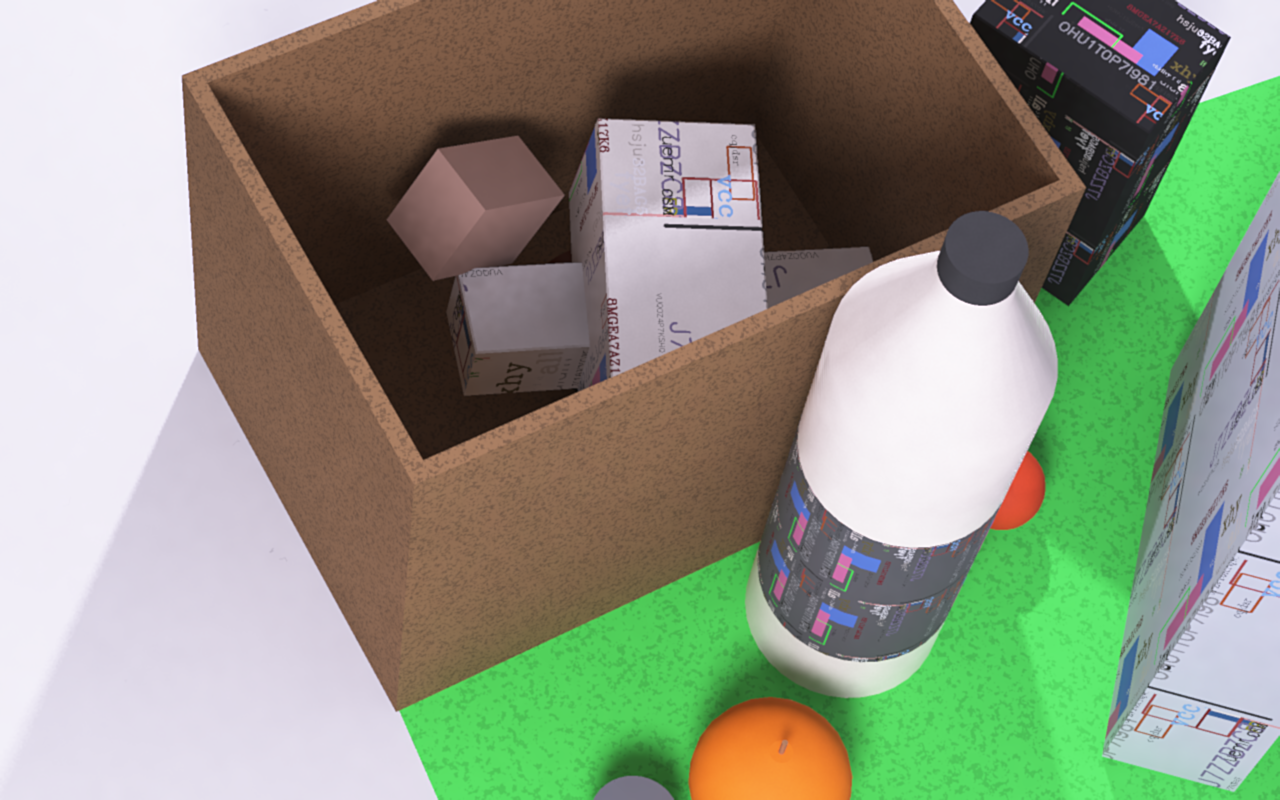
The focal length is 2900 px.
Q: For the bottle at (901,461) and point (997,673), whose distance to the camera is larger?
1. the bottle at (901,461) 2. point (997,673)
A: 2
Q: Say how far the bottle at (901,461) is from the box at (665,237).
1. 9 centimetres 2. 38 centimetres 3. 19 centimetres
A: 3
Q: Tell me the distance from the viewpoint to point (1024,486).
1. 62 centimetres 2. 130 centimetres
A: 2
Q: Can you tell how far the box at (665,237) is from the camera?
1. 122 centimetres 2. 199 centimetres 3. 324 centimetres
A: 1
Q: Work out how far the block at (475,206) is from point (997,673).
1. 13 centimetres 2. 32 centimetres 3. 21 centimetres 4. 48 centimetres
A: 2
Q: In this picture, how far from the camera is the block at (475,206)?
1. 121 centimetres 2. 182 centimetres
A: 1
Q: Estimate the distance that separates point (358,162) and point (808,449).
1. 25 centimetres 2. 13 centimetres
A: 1
